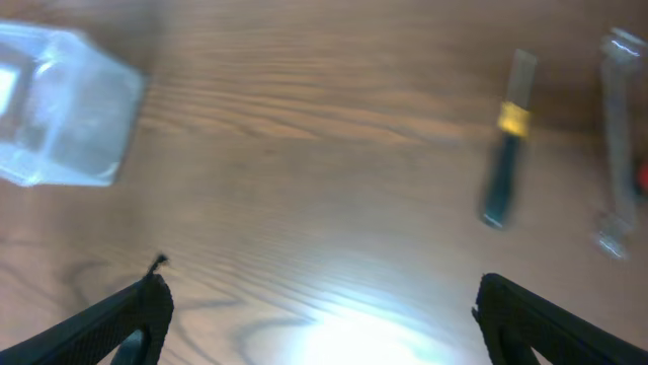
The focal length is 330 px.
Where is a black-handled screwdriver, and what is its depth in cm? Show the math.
Pixel: (513, 115)
Edge pixels: (494, 226), (526, 52)
Span in pixels = sqrt((526 - 494)^2 + (226 - 52)^2) = 177 px
True span ≈ 14.9 cm
Depth = focal length * true span / span in pixels = 330 * 14.9 / 177 = 27.8 cm
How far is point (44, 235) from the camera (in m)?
0.501
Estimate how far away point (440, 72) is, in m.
0.301
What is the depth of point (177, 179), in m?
0.408
